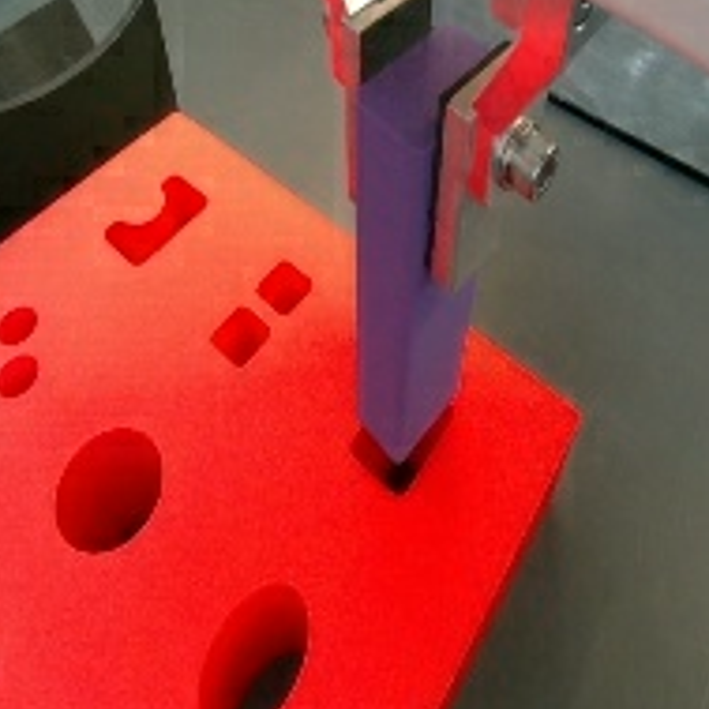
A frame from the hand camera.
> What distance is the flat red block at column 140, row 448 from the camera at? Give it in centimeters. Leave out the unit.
21.7
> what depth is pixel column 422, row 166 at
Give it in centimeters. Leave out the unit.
12.3
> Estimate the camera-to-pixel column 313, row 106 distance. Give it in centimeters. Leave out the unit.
38.4
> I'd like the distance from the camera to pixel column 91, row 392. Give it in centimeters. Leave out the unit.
22.0
